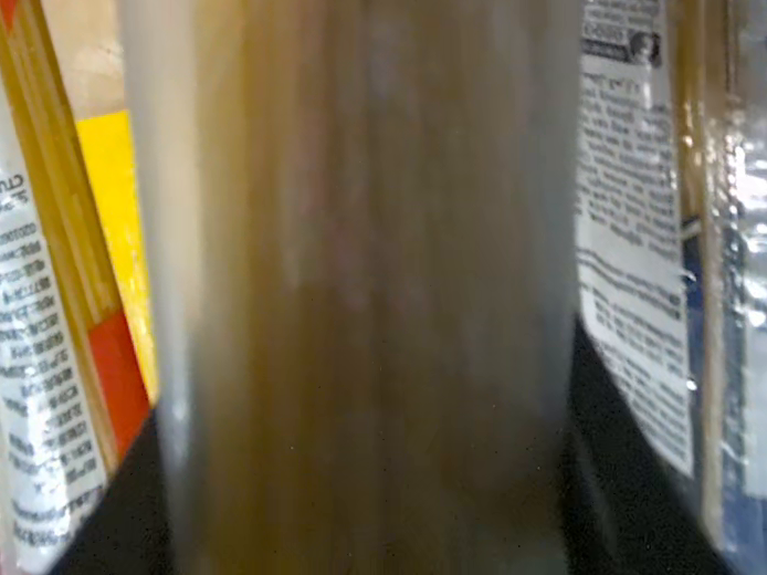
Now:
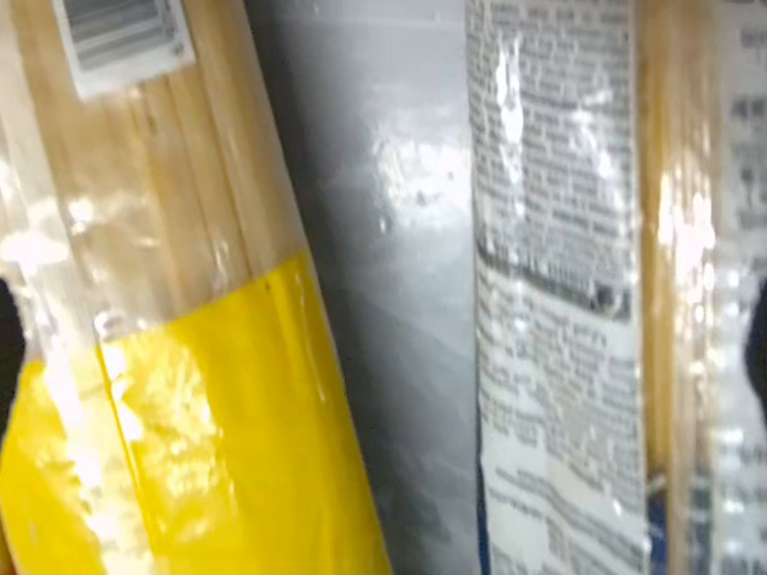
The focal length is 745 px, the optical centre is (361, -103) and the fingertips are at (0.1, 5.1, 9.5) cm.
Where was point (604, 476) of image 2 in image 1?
[642, 229]
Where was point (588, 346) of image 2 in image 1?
[623, 97]
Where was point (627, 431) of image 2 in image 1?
[661, 177]
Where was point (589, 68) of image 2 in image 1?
out of view
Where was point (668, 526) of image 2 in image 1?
[702, 272]
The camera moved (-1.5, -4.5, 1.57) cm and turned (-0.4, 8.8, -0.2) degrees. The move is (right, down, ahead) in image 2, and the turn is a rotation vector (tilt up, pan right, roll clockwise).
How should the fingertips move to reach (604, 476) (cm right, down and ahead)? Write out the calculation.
Same point in image 1: (642, 229)
Lens distortion: small
Without the rotation = (642, 229) rotated by (0.4, -8.8, 0.2) degrees = (516, 209)
Parallax in y = 209 - 476 = -267 px
Pixels from centre = 209 - (-103) = 312 px
Depth = (focal length * move down - pixels from centre * move ahead) / parallax = (745 * (-4.5) - 312 * 1.57) / (-267) = (-3352.5 - 489.84) / (-267) = -3842.34 / (-267) = 14.4 cm
Right of the camera ~ 4.7 cm
Down from the camera ~ 10.5 cm
Offset = (right, down, depth) - fingertips = (4.7, 10.5, 14.4) - (0.1, 5.1, 9.5) = (4.6, 5.4, 4.9) cm
Between the fingers? no
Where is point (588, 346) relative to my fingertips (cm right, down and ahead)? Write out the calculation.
Same point in image 1: (623, 97)
Lens distortion: small
Without the rotation = (623, 97) rotated by (0.4, -8.8, 0.2) degrees = (499, 84)
Parallax in y = 84 - 346 = -262 px
Pixels from centre = 84 - (-103) = 187 px
Depth = (focal length * move down - pixels from centre * move ahead) / parallax = (745 * (-4.5) - 187 * 1.57) / (-262) = (-3352.5 - 293.59) / (-262) = -3646.09 / (-262) = 13.9 cm
Right of the camera ~ 4.2 cm
Down from the camera ~ 7.8 cm
Offset = (right, down, depth) - fingertips = (4.2, 7.8, 13.9) - (0.1, 5.1, 9.5) = (4.1, 2.7, 4.4) cm
Between the fingers? no
